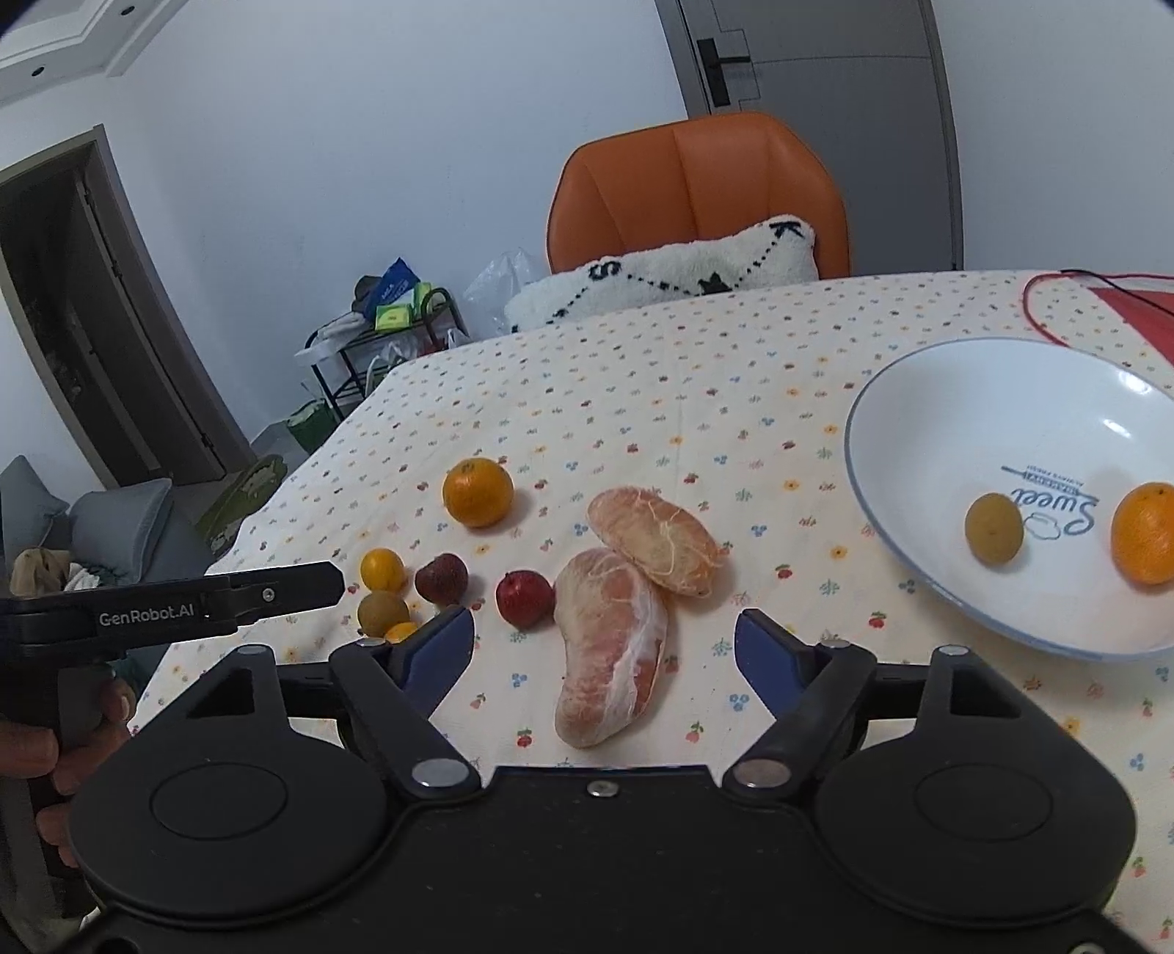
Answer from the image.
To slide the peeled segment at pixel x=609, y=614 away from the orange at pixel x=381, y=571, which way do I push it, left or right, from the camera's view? right
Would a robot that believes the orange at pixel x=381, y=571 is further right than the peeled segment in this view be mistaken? yes
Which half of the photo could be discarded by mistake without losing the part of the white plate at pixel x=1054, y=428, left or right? left
